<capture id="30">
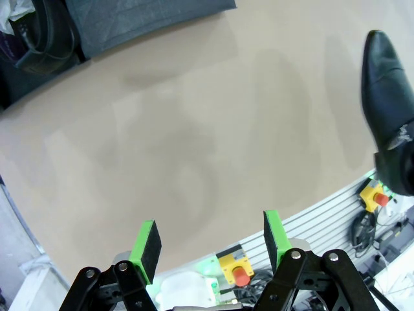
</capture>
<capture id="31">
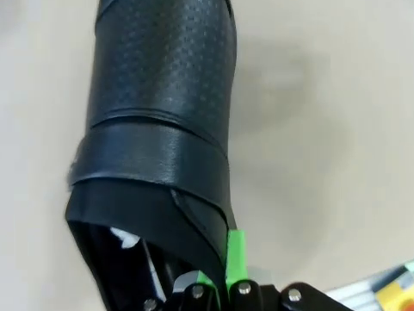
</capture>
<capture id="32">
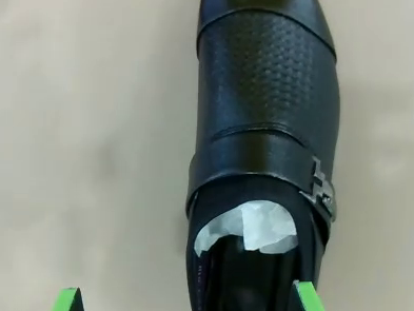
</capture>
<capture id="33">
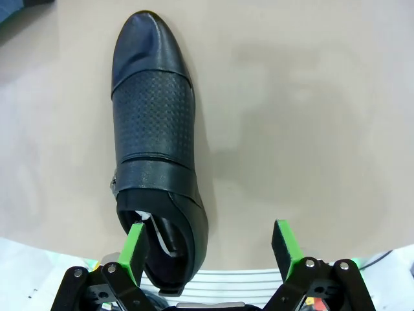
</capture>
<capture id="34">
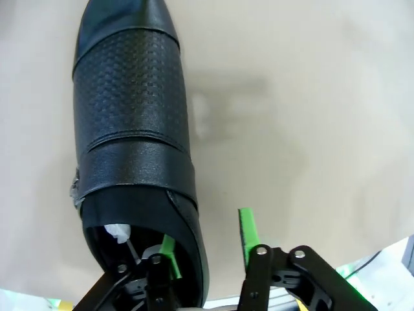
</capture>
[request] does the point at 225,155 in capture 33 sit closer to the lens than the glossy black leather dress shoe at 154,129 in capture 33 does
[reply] No
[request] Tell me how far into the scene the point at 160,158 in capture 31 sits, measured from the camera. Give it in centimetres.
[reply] Roughly 10.9 centimeters
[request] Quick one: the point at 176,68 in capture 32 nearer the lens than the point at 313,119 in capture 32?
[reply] No
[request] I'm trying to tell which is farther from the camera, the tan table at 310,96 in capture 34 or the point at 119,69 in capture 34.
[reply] The tan table at 310,96 in capture 34
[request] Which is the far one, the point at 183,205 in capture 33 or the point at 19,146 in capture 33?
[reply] The point at 19,146 in capture 33
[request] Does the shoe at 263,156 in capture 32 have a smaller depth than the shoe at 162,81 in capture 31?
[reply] No
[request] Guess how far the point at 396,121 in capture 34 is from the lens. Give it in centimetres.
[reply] Roughly 20.7 centimeters
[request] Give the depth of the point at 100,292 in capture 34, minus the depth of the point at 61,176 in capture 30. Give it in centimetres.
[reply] -26.1 centimeters
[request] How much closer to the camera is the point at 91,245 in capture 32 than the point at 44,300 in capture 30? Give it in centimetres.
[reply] 76.4 centimeters
